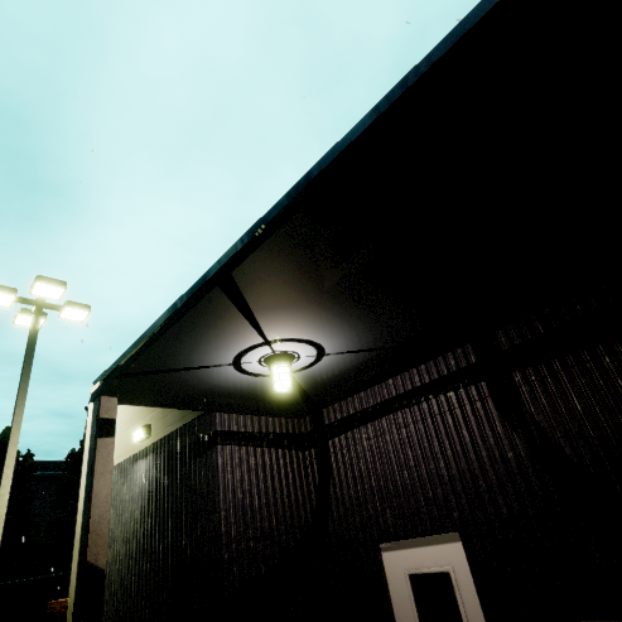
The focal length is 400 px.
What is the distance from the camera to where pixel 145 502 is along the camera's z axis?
7.99 m

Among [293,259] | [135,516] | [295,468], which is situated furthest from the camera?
[135,516]

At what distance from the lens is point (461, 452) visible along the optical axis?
572 centimetres

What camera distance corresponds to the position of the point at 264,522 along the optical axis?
658 cm

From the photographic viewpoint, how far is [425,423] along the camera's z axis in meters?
6.22

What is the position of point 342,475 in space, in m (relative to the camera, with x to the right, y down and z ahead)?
(0.56, 2.93, 7.13)

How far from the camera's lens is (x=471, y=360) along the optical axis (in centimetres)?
594

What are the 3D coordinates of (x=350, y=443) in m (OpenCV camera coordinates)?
(0.70, 2.39, 7.18)

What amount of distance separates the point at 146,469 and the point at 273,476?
9.75 feet

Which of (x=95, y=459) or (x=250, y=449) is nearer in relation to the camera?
(x=95, y=459)

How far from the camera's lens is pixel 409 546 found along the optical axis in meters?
6.03

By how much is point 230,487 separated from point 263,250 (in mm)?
4648

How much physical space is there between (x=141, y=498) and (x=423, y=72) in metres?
8.89

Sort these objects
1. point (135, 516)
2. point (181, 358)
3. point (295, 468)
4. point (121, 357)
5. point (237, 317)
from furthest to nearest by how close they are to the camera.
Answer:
point (121, 357) > point (135, 516) > point (295, 468) > point (181, 358) > point (237, 317)

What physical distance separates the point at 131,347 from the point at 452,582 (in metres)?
8.46

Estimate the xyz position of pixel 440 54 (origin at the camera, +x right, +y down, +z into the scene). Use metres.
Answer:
(1.57, -3.09, 4.94)

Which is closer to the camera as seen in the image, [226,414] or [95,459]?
[95,459]

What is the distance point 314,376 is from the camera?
243 inches

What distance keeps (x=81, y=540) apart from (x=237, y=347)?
292 cm

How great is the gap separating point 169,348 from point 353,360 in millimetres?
2574

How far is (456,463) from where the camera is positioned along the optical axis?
18.8ft

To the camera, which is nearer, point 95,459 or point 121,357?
point 95,459

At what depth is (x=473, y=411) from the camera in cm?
573
